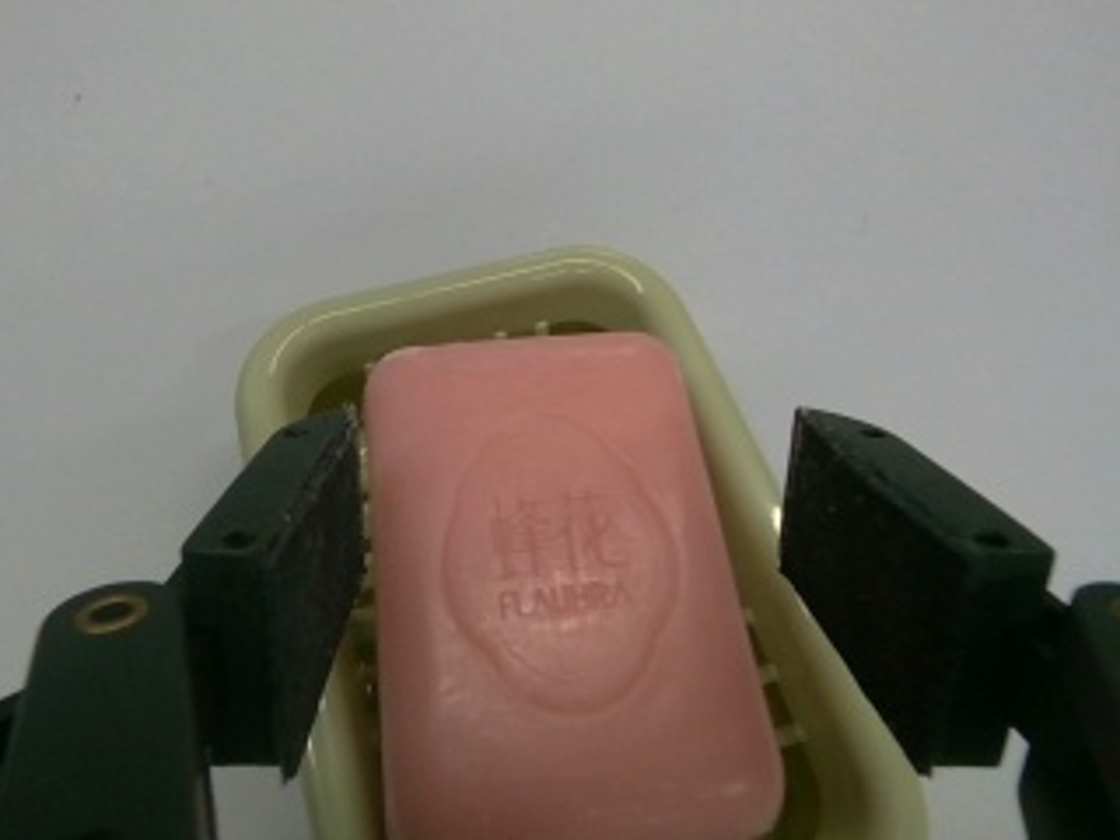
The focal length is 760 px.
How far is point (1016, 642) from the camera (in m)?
0.07
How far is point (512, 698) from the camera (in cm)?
8.0
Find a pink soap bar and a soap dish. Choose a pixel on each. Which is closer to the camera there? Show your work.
Pink soap bar: at (579, 726), depth ≈ 7.9 cm
Soap dish: at (572, 288), depth ≈ 14.8 cm
Comparison: 7.9 < 14.8
Closer to the camera: pink soap bar
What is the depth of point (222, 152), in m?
0.20
